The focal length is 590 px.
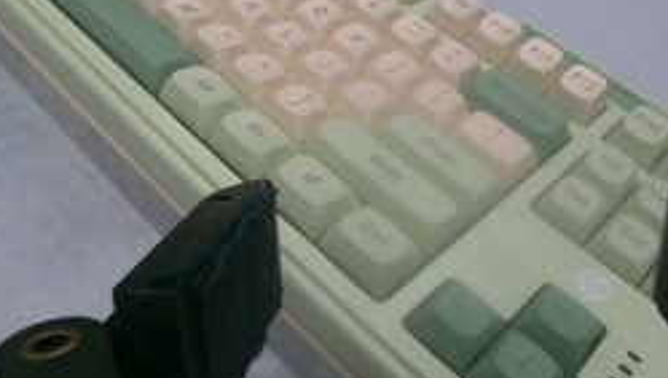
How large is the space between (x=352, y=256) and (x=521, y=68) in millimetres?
103

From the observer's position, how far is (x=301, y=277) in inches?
5.85

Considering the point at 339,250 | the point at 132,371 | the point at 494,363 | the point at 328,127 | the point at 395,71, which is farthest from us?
the point at 395,71

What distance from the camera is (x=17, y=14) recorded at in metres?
0.21

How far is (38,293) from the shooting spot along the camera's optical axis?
16.0 cm

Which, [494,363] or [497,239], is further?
[497,239]

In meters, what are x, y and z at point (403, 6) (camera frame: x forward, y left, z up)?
(0.230, -0.028, 0.072)

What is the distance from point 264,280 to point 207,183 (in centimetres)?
7.9

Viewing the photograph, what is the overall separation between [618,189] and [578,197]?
14 mm

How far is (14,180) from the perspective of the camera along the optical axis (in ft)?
0.60

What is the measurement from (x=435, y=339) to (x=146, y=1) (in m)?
0.15

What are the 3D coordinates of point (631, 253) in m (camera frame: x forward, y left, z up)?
(0.153, -0.083, -0.018)

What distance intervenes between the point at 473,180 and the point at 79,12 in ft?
0.45

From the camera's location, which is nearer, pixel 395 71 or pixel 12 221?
pixel 12 221

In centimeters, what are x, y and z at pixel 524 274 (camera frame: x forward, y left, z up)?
(15.2, -5.1, -2.3)

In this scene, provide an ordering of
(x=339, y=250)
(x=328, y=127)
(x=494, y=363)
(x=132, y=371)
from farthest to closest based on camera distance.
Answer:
(x=328, y=127), (x=339, y=250), (x=494, y=363), (x=132, y=371)

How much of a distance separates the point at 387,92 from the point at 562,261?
0.08m

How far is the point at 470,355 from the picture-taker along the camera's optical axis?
131 millimetres

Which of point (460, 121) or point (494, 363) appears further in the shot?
point (460, 121)

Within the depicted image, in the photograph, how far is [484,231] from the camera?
0.16 m

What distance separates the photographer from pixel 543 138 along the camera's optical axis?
0.18 meters

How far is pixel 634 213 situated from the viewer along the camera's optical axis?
164 millimetres

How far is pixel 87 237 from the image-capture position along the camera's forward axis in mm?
172
